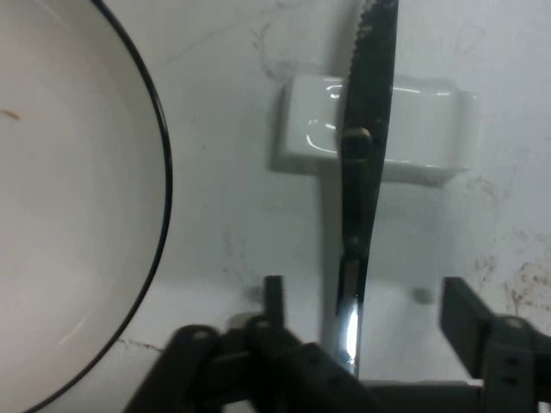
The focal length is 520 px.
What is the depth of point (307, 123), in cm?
18.7
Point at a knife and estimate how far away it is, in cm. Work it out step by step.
Location: (364, 131)
Edge pixels: (341, 183), (379, 188)
Apparent size = √((379 − 341)² + (188 − 183)²) = 38 px
Physical size ≈ 1.4 cm
Depth = focal length × physical size / apparent size = 520 × 1.4 / 38 = 19.2 cm
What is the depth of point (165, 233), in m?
0.185
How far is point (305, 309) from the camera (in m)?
0.206
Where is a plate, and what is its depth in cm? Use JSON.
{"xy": [87, 172], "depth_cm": 20.0}
